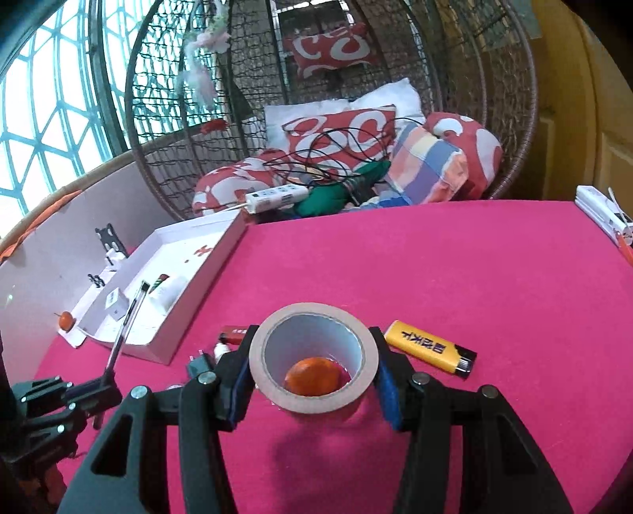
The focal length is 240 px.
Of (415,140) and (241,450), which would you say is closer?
(241,450)

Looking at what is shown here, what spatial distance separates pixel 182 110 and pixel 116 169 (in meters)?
0.277

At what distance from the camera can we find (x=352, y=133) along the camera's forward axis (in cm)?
67.1

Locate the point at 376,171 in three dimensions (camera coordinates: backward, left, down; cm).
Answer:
(-57.2, -15.9, -24.4)

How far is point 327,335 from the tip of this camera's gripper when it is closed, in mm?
20

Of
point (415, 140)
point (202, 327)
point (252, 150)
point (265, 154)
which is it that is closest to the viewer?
point (202, 327)

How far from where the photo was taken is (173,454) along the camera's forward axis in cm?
14.4

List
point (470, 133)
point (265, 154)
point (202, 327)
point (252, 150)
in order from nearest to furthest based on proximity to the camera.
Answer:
point (202, 327), point (470, 133), point (265, 154), point (252, 150)

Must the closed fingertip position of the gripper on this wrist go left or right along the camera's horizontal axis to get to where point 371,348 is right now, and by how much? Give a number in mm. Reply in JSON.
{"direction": "right", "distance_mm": 22}

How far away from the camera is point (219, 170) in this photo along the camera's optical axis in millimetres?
541

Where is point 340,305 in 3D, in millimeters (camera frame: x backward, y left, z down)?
(-245, -27, 39)

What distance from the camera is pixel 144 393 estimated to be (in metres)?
0.062

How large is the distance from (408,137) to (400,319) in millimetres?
479

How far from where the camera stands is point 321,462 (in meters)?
0.131

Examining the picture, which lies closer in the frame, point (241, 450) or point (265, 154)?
point (241, 450)

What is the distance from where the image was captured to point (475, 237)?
26.4cm

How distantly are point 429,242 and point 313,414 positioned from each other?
0.877 ft

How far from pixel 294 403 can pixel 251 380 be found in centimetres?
2.1

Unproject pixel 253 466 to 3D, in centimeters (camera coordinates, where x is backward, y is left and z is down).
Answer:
(-13.4, 4.5, 15.0)

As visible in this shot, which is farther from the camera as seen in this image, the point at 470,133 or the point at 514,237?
the point at 470,133

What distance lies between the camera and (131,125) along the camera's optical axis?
41.0 cm

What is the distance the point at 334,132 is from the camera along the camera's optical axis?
0.685 metres

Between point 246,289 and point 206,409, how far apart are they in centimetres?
25.1

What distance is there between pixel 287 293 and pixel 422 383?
219 mm

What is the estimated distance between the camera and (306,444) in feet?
0.472

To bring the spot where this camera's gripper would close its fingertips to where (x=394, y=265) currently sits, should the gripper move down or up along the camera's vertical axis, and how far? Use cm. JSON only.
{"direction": "up", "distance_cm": 4.0}

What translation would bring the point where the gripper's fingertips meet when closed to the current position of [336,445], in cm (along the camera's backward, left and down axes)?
(-0.9, -1.5, 8.9)
